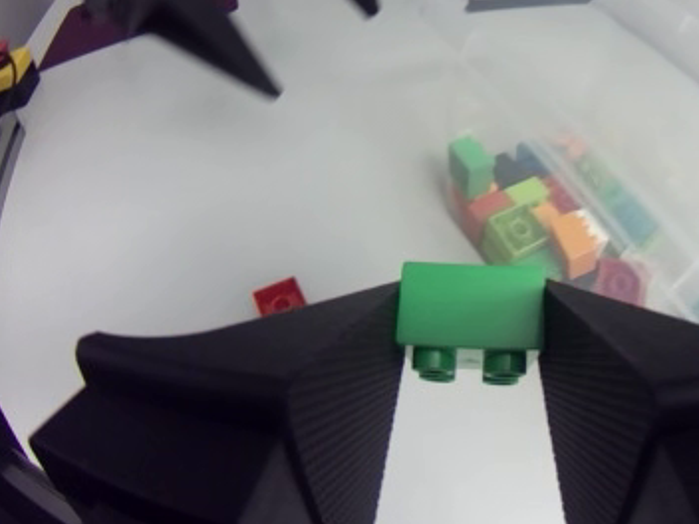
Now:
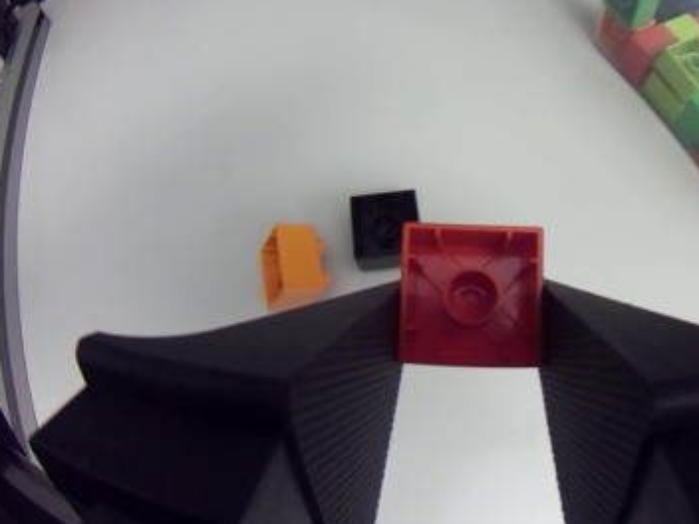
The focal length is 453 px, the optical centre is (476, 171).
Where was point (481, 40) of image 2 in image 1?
[346, 205]
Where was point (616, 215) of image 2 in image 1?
hidden
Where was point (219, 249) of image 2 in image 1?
hidden
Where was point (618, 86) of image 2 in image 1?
[461, 246]
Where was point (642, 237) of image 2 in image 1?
[457, 383]
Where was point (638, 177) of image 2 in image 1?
hidden
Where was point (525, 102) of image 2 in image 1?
[371, 262]
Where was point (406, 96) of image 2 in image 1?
[275, 253]
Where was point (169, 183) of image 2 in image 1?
[99, 300]
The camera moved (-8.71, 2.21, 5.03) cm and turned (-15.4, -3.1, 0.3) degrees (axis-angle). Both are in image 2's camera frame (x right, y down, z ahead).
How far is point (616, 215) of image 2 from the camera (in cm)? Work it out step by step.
Match in image 1: hidden, so can't triangulate
Depth ≈ 24.0 cm
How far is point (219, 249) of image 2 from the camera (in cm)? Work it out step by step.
Match in image 1: hidden, so can't triangulate
Depth ≈ 20.9 cm
